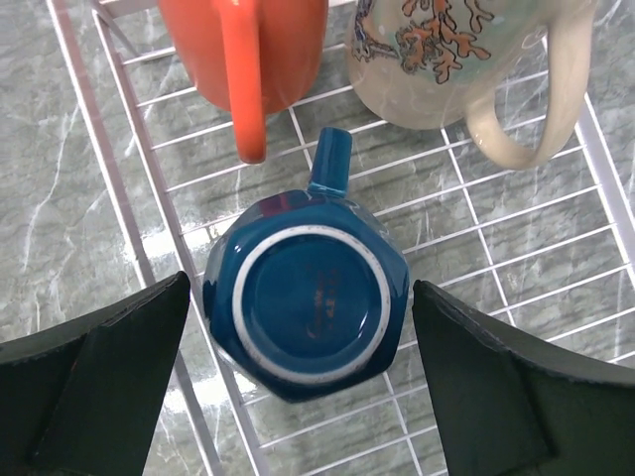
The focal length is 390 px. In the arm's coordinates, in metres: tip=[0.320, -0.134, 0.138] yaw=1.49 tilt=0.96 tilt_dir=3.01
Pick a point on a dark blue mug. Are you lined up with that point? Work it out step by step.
Dark blue mug: at (308, 301)
Going straight down, the gripper lands at: (300, 286)
Gap right in the image: about 0.001 m
Gap up in the image: about -0.003 m
Image right, in the arm's axes = (cos(yaw), sin(yaw)) = (cos(1.49), sin(1.49)) = (0.081, 0.997)
Image up, in the arm's axes = (-sin(yaw), cos(yaw)) = (-0.997, 0.081)
Move = gap right * image right + gap up * image up = 0.001 * (0.081, 0.997) + (-0.003) * (-0.997, 0.081) = (0.003, 0.001) m
New position = tip + move = (0.320, -0.134) + (0.003, 0.001) = (0.323, -0.133) m
Distance to move = sqrt(0.003^2 + 0.001^2) = 0.003 m
Lined up (within 0.02 m)? 0.003 < 0.02, so yes
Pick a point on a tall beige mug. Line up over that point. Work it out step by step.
Tall beige mug: at (445, 59)
Going straight down, the gripper lands at: (300, 286)
Gap right in the image: about 0.060 m
Gap up in the image: about 0.096 m
Image right, in the arm's axes = (cos(yaw), sin(yaw)) = (cos(1.49), sin(1.49)) = (0.081, 0.997)
Image up, in the arm's axes = (-sin(yaw), cos(yaw)) = (-0.997, 0.081)
Move = gap right * image right + gap up * image up = 0.060 * (0.081, 0.997) + 0.096 * (-0.997, 0.081) = (-0.091, 0.068) m
New position = tip + move = (0.320, -0.134) + (-0.091, 0.068) = (0.229, -0.066) m
Distance to move = sqrt((-0.091)^2 + 0.068^2) = 0.114 m
Lined up before the move (within 0.02 m)? 0.114 >= 0.02, so no
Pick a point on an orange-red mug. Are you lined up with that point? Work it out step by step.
Orange-red mug: at (243, 51)
Going straight down, the gripper lands at: (300, 286)
Gap right in the image: about -0.023 m
Gap up in the image: about 0.088 m
Image right, in the arm's axes = (cos(yaw), sin(yaw)) = (cos(1.49), sin(1.49)) = (0.081, 0.997)
Image up, in the arm's axes = (-sin(yaw), cos(yaw)) = (-0.997, 0.081)
Move = gap right * image right + gap up * image up = -0.023 * (0.081, 0.997) + 0.088 * (-0.997, 0.081) = (-0.090, -0.016) m
New position = tip + move = (0.320, -0.134) + (-0.090, -0.016) = (0.230, -0.150) m
Distance to move = sqrt((-0.090)^2 + (-0.016)^2) = 0.091 m
Lined up (within 0.02 m)? 0.091 >= 0.02, so no
